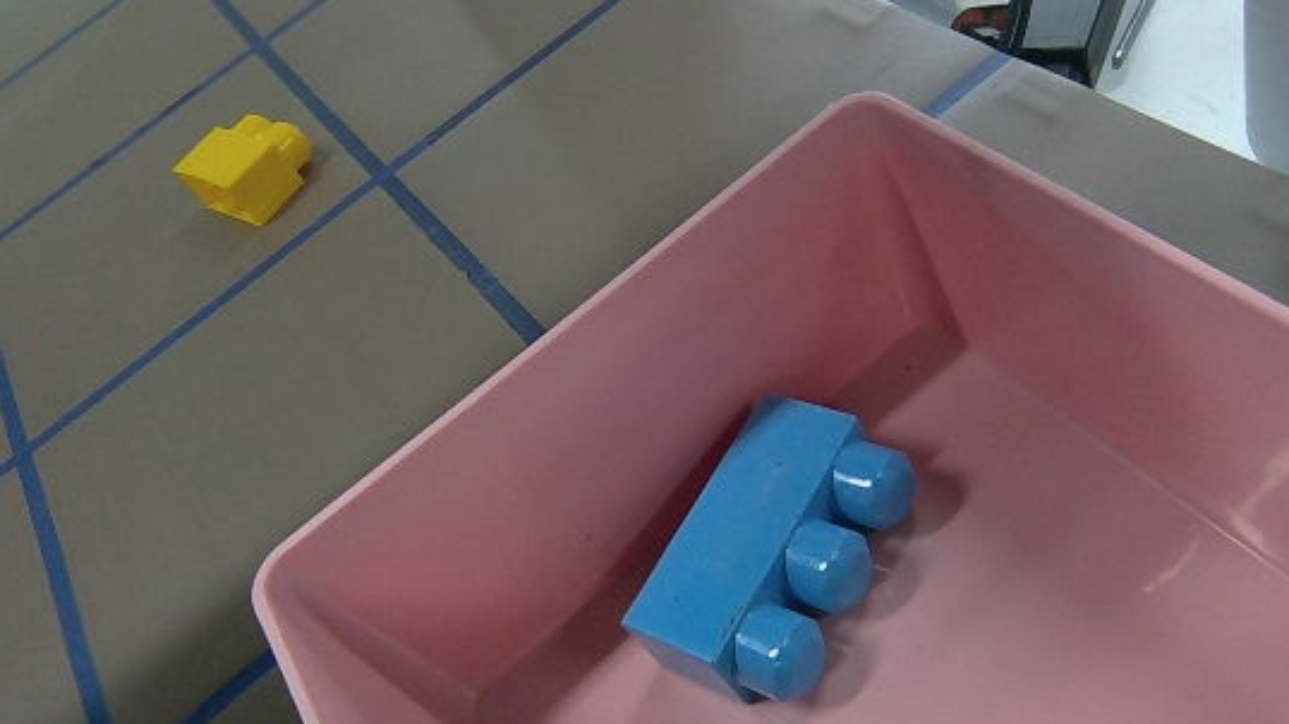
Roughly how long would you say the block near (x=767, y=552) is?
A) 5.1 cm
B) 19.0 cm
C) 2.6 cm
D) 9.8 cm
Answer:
D
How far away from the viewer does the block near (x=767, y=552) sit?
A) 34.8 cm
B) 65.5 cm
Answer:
A
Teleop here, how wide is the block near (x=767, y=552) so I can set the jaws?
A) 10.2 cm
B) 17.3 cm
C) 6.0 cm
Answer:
C
